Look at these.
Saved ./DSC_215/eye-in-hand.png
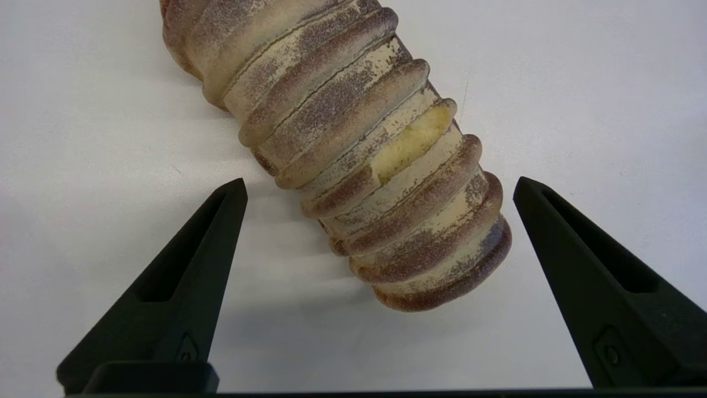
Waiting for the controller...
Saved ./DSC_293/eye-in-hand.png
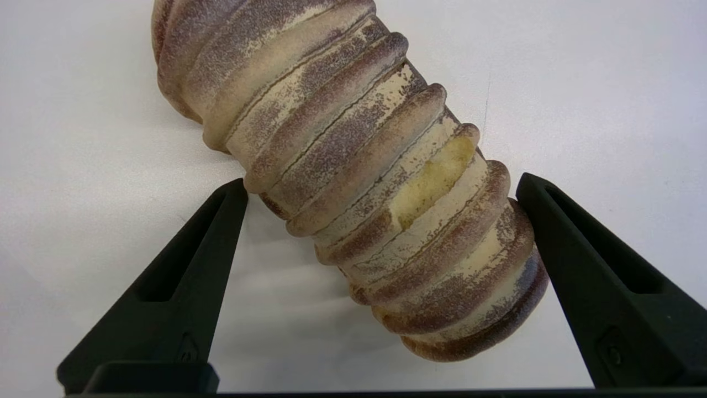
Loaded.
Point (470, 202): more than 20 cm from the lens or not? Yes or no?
No.
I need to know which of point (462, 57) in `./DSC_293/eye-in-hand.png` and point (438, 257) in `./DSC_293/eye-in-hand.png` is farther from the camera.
Point (462, 57) in `./DSC_293/eye-in-hand.png`.
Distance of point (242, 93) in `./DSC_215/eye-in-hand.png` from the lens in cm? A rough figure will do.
11 cm.
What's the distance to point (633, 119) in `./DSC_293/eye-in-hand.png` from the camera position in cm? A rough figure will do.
18 cm.
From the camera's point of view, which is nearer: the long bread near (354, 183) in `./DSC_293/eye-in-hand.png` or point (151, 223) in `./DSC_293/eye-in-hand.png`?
The long bread near (354, 183) in `./DSC_293/eye-in-hand.png`.
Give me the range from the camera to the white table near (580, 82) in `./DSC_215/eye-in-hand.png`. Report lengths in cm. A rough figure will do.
19 cm.
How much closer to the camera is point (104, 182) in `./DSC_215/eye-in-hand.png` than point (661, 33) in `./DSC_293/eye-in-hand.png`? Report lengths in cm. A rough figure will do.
5 cm.
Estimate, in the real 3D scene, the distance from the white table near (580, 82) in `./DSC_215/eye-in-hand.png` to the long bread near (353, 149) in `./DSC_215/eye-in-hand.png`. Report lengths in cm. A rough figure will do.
15 cm.
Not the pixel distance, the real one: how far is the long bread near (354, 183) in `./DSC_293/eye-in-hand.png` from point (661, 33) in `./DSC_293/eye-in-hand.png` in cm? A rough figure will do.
20 cm.
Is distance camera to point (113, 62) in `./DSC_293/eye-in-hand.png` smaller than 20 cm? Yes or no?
Yes.
